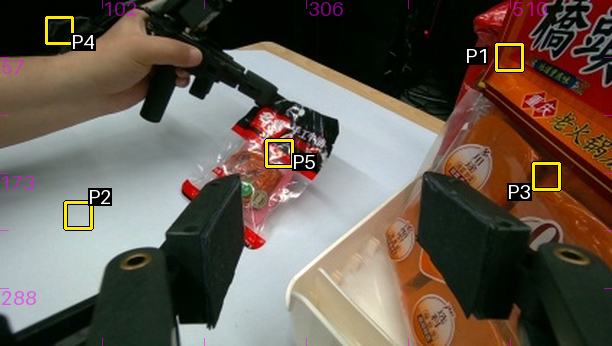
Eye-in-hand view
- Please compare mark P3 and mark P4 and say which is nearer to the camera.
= mark P3
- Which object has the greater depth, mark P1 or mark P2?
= mark P2
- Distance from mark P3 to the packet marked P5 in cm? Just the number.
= 23.1
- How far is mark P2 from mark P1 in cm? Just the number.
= 39.0
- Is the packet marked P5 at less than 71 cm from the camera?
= Yep.
